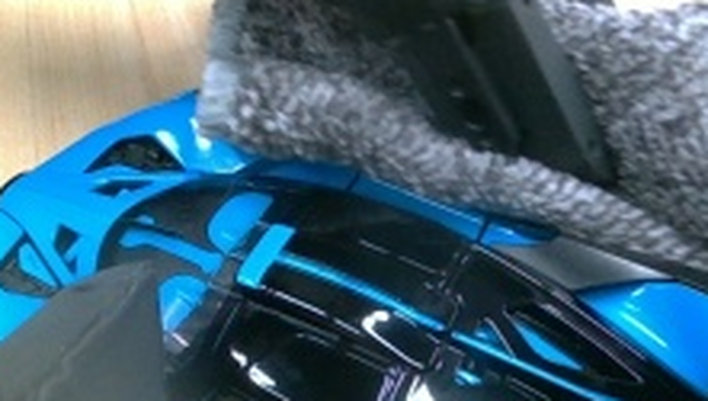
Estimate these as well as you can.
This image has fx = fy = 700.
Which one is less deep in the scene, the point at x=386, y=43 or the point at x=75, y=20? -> The point at x=386, y=43.
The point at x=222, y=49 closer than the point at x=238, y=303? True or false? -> False.
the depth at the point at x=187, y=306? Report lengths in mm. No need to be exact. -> Approx. 95 millimeters.
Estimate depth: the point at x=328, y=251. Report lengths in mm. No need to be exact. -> Approx. 99 millimeters.
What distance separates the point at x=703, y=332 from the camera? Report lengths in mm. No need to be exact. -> Approx. 88 millimeters.
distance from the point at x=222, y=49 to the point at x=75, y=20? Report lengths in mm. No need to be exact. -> Approx. 89 millimeters.
